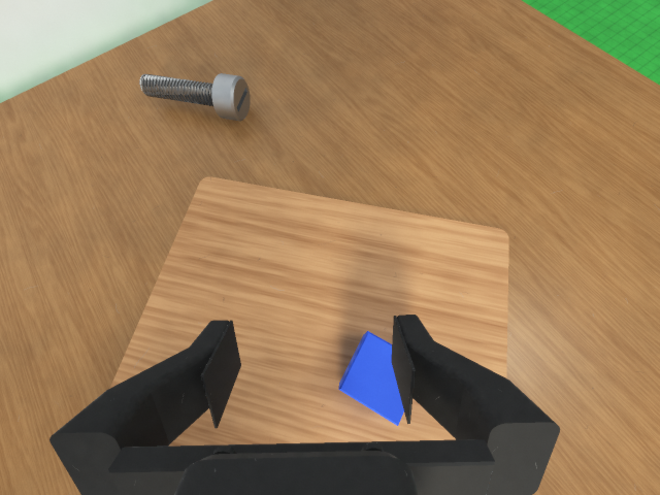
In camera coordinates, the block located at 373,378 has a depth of 0.17 meters.
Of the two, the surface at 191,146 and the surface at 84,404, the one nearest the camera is the surface at 84,404.
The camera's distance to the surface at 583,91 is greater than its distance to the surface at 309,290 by 0.06 meters.
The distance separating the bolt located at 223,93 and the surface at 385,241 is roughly 0.19 meters.
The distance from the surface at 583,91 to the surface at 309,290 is 0.33 meters.
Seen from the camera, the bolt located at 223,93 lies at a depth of 0.25 meters.
